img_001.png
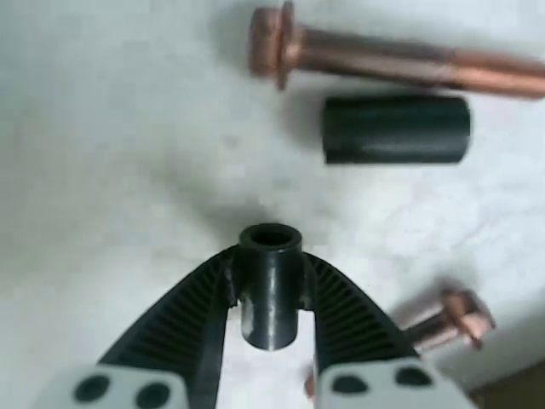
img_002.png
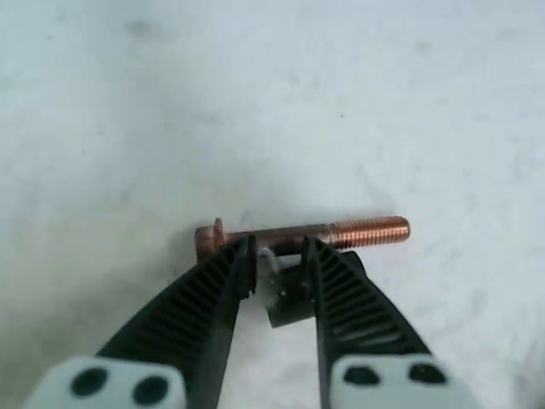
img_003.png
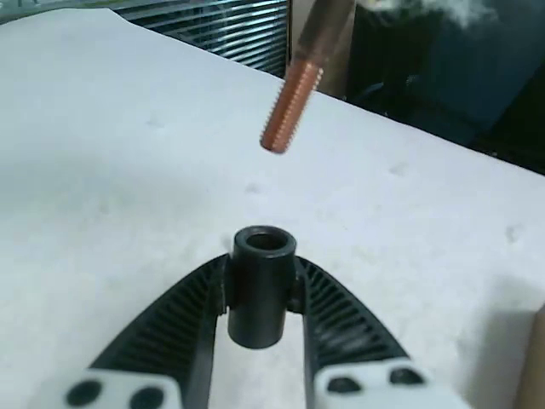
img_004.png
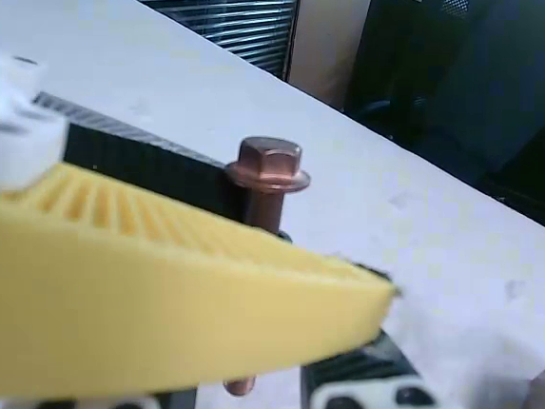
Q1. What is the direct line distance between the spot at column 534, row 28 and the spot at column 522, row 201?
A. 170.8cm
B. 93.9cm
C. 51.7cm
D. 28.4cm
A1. D

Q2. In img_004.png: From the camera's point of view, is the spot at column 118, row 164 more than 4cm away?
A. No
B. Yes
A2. B

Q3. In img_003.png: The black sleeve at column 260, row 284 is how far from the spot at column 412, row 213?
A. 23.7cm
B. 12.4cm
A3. A

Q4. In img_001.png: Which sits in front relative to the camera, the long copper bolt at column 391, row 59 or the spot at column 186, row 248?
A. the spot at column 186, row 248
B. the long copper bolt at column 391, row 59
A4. B

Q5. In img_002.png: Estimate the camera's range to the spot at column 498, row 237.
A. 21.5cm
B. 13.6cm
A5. B

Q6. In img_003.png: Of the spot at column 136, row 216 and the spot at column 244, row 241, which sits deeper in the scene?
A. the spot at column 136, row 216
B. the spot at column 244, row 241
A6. A

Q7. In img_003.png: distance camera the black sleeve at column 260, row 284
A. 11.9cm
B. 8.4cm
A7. A

